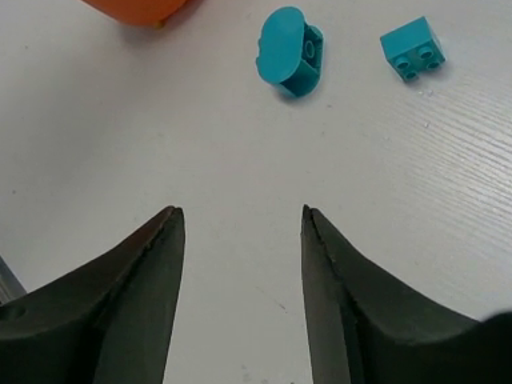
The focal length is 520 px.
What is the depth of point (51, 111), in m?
0.595
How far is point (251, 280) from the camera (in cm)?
38.7
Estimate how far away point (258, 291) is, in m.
0.382
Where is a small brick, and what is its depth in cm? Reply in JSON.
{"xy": [412, 50], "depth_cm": 33.4}
